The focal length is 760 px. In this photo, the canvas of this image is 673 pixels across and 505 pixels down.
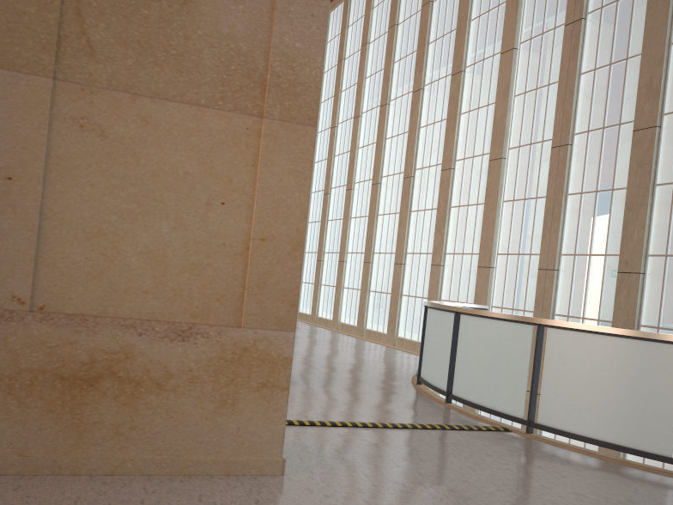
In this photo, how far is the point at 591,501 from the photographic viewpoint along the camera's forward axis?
25.4 feet

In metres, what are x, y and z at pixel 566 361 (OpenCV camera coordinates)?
(3.32, 1.57, 10.82)

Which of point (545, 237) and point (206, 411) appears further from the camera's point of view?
point (545, 237)

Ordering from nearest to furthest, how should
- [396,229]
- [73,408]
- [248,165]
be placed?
1. [73,408]
2. [248,165]
3. [396,229]

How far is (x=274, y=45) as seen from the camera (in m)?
7.56

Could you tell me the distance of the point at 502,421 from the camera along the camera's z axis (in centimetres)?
2267

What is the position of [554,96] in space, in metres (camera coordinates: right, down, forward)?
(6.36, -4.54, 22.25)

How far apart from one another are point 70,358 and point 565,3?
19639 millimetres

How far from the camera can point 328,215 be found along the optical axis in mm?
39641

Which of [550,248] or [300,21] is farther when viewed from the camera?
[550,248]

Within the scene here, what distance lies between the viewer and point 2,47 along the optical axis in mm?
6727

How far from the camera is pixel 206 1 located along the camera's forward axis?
24.2 ft

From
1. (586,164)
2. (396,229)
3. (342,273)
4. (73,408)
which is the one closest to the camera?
(73,408)

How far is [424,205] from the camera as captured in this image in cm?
2936

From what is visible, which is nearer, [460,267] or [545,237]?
[545,237]

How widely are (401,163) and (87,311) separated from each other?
2566 cm

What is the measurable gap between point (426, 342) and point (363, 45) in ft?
81.5

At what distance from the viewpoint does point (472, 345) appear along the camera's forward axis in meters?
12.9

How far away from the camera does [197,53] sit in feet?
24.1

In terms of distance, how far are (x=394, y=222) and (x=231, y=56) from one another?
24547mm

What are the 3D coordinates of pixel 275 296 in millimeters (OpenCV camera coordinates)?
(-601, 442, 7568)

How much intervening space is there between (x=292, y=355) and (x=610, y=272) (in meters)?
13.6

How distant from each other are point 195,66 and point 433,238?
21.3 metres
